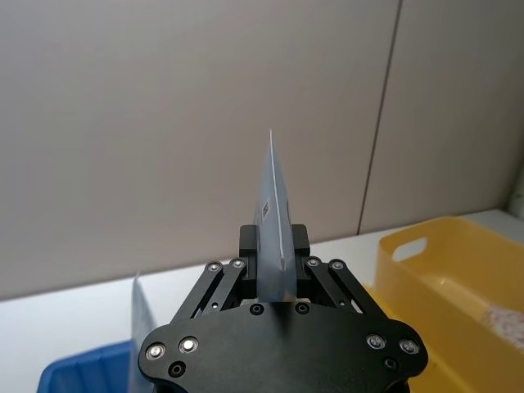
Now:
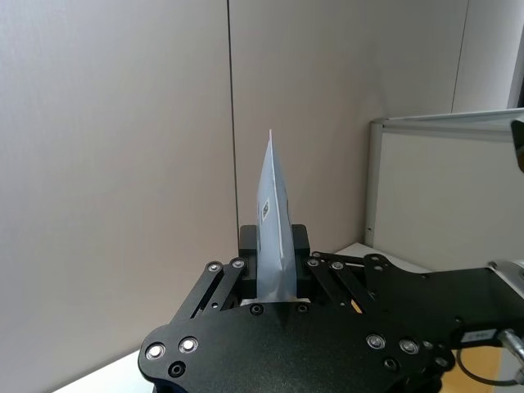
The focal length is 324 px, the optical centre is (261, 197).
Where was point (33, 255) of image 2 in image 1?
[195, 143]
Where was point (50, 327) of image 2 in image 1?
[198, 212]
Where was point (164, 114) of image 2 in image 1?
[326, 20]
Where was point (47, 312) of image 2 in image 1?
[198, 198]
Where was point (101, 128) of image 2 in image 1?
[266, 29]
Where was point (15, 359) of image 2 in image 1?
[172, 230]
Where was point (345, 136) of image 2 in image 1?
[522, 74]
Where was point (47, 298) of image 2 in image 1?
[199, 185]
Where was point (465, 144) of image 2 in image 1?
out of view
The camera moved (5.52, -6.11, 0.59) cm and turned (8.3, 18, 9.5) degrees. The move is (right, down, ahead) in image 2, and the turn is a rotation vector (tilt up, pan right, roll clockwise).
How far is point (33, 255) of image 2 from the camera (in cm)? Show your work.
Same point in image 1: (195, 143)
Lens distortion: small
Without the rotation = (195, 143) rotated by (-8.3, -18, -9.5) degrees = (74, 209)
Disparity in y = 209 − 255 = -46 px
Pixels from centre = 209 − 197 = 12 px
Depth = (focal length × move down − pixels from centre × move ahead) / disparity = (324 × (-6.11) − 12 × 0.59) / (-46) = (-1979.64 − 7.08) / (-46) = -1986.72 / (-46) = 43.2 cm
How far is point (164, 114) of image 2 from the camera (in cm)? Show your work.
Same point in image 1: (326, 20)
Lens distortion: small
Without the rotation = (326, 20) rotated by (-8.3, -18, -9.5) degrees = (198, 77)
Disparity in y = 77 − 114 = -37 px
Pixels from centre = 77 − 197 = -120 px
Depth = (focal length × move down − pixels from centre × move ahead) / disparity = (324 × (-6.11) − (-120) × 0.59) / (-37) = (-1979.64 − (-70.8)) / (-37) = -1908.84 / (-37) = 51.6 cm
